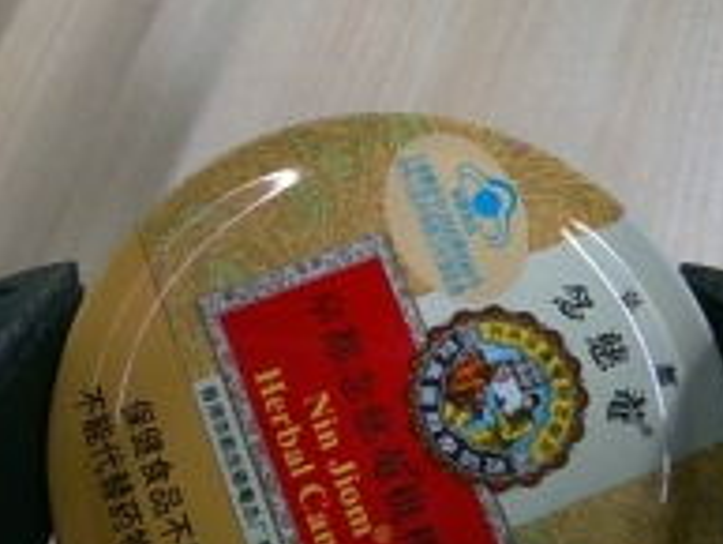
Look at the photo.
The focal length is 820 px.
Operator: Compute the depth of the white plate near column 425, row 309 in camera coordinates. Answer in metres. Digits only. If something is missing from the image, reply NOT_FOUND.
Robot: NOT_FOUND
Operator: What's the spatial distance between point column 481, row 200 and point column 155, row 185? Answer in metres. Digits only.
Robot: 0.087
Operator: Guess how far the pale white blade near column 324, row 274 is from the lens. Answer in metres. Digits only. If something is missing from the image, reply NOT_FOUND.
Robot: NOT_FOUND
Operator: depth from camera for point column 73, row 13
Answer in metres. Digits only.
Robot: 0.156
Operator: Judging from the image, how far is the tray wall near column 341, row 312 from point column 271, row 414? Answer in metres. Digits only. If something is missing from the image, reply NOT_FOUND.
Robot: NOT_FOUND
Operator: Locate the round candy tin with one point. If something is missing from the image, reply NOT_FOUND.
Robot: column 395, row 422
